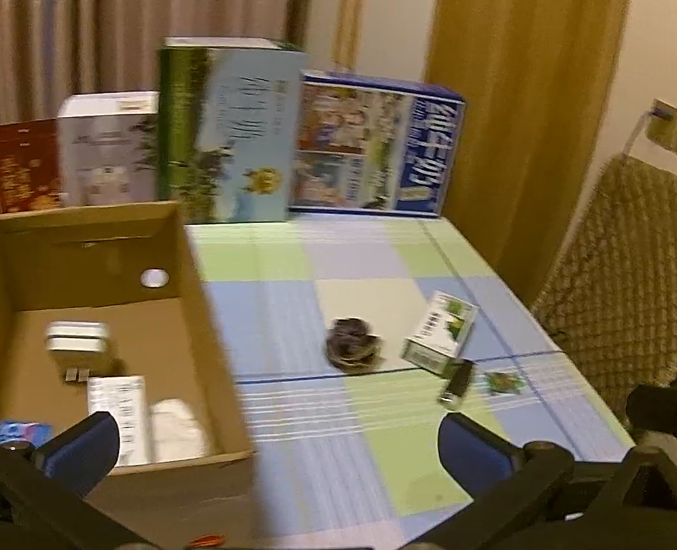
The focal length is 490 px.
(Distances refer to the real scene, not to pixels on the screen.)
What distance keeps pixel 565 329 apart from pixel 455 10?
28.85 inches

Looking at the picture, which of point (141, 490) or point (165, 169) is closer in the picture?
point (141, 490)

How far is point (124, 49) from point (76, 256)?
114.2cm

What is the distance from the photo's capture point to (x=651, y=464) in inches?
3.11

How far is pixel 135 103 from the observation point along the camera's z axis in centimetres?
61.6

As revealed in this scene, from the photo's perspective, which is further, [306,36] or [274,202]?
[306,36]

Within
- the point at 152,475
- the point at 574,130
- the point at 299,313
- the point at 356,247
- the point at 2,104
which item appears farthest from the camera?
the point at 2,104

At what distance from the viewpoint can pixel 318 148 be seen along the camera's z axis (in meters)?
0.754

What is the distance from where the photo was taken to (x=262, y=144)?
68.4cm

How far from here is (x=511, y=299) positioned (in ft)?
2.265

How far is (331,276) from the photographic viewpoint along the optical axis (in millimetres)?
662

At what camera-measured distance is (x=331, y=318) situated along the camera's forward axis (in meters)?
0.586

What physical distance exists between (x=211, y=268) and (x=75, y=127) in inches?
10.78

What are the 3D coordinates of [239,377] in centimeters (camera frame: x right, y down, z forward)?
(-9.9, 10.3, 47.8)

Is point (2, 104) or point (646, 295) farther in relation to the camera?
point (2, 104)

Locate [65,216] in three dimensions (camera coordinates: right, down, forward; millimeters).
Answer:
(-281, -65, 449)

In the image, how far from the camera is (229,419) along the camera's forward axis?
306mm

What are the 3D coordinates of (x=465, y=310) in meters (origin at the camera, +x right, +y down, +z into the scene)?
(0.157, 0.043, 0.588)

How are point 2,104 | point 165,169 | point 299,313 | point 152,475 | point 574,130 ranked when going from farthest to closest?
point 2,104 > point 574,130 > point 165,169 > point 299,313 > point 152,475

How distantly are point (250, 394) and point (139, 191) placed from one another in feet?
1.207

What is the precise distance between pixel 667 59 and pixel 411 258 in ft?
2.470

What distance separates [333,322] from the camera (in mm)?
580

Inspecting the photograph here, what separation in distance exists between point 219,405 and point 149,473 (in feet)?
0.379
